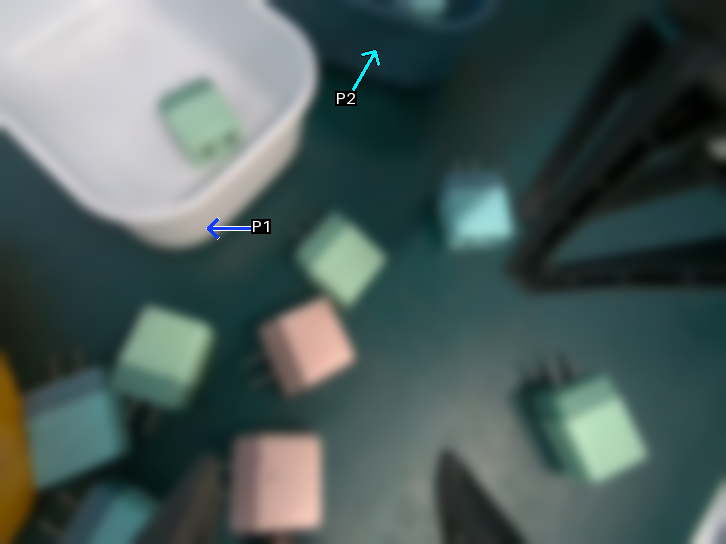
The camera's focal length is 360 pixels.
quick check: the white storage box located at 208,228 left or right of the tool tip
Left.
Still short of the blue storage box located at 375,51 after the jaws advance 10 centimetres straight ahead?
Yep.
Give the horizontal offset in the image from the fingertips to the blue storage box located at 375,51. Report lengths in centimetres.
Right: 3.6 centimetres.
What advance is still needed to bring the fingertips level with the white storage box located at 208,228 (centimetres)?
13.8 centimetres.
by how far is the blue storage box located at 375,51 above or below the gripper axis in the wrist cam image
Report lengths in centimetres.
Up: 9.0 centimetres.
